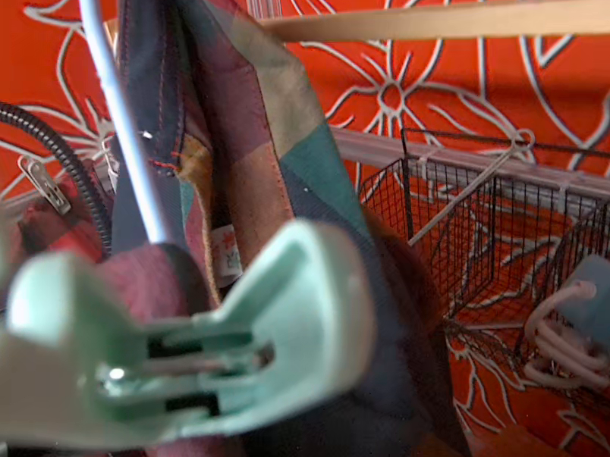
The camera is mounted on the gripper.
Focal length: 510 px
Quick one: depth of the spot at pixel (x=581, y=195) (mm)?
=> 518 millimeters from the camera.
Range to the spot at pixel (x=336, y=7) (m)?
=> That's 0.700 meters.
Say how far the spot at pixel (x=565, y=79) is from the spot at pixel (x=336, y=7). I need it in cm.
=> Around 30.5 centimeters.
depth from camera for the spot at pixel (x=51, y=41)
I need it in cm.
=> That's 61.5 centimeters.
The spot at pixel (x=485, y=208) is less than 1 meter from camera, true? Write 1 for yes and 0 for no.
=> 1
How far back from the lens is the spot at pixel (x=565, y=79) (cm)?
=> Roughly 52.1 centimeters.
